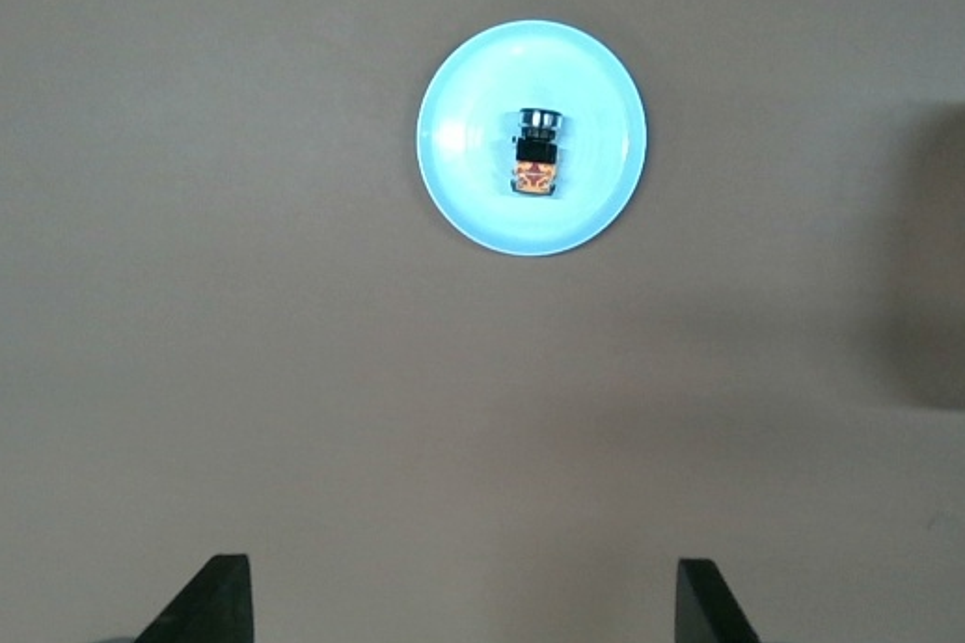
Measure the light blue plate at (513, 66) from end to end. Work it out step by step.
Physical size ≈ 18.4 cm
Edges: (531, 21), (531, 254)
Size in pixels = 254 - 21 = 233 px
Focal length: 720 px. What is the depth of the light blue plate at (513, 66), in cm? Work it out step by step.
Depth = focal length * physical size / size in pixels = 720 * 18.4 / 233 = 56.9 cm
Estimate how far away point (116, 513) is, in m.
0.67
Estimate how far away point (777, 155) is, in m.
0.59
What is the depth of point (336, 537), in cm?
66.3
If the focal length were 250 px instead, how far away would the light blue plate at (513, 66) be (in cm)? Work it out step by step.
Depth = focal length * physical size / size in pixels = 250 * 18.4 / 233 = 19.7 cm
